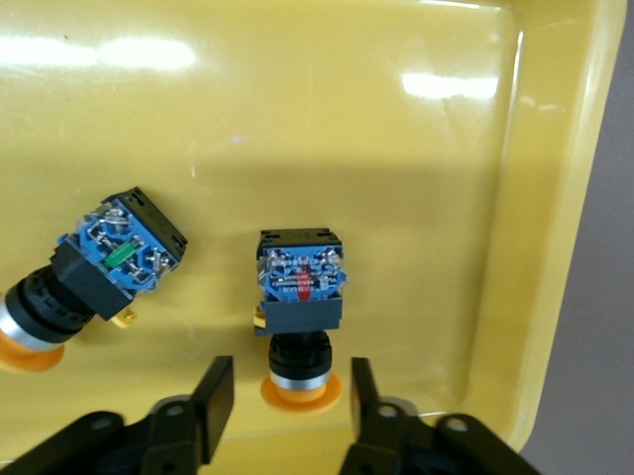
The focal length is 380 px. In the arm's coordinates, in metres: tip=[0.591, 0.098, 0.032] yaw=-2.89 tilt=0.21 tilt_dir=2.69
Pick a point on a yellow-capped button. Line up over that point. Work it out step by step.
Yellow-capped button: pixel (299, 308)
Where the gripper would land: (293, 374)
Offset right in the image ≈ 0.003 m
Offset up in the image ≈ 0.031 m
Image right, in the arm's axes = (cos(yaw), sin(yaw)) = (cos(-2.89), sin(-2.89)) = (-0.969, -0.249)
Image up, in the arm's axes = (-sin(yaw), cos(yaw)) = (0.249, -0.969)
Move = offset right × image right + offset up × image up = 0.003 × (-0.969, -0.249) + 0.031 × (0.249, -0.969) = (0.005, -0.031) m
Target = tip + move = (0.591, 0.098) + (0.005, -0.031) = (0.596, 0.067) m
Length of the move = √(0.005² + (-0.031)²) = 0.031 m
Lined up before the move (within 0.02 m)? 0.031 ≥ 0.02, so no
